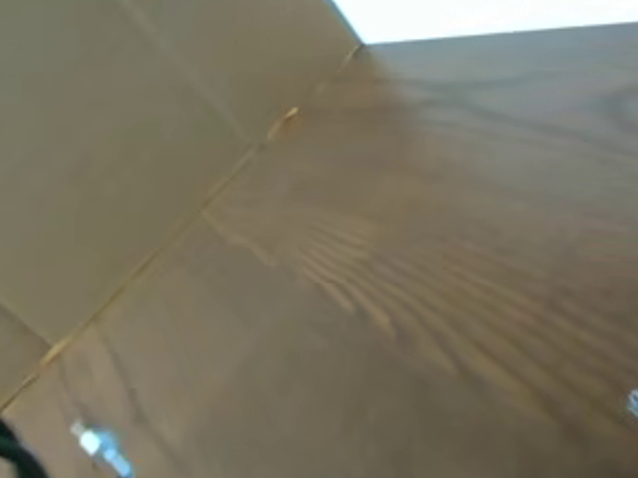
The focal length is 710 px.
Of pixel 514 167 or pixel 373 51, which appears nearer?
pixel 514 167

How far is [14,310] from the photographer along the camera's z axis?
35.56 inches

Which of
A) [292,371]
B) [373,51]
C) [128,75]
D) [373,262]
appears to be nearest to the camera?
[292,371]

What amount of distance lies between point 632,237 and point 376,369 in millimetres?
192

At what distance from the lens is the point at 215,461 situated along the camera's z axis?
551 mm

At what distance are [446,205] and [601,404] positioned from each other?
25.7cm

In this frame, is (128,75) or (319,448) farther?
(128,75)

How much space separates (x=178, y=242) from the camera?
0.942 meters

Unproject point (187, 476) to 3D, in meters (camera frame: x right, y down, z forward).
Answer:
(-0.105, 0.190, 0.560)

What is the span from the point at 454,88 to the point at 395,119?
7.3 centimetres

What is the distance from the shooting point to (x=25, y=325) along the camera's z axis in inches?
35.94

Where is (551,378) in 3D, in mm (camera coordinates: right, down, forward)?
(133, 80, 410)

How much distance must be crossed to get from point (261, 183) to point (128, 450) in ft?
1.263

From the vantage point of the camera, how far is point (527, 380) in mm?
419

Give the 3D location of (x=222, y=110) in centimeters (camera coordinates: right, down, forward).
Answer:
(-13.1, -17.3, 96.3)

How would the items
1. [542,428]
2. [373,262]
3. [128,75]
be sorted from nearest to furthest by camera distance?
[542,428] → [373,262] → [128,75]

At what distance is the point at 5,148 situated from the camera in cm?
85.6

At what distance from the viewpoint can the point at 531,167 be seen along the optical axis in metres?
0.567

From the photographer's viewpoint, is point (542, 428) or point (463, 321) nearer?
point (542, 428)

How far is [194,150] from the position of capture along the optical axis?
37.72 inches

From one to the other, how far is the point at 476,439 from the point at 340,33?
72.4 cm

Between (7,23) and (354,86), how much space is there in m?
0.432

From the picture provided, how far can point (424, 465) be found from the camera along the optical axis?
42.2 cm
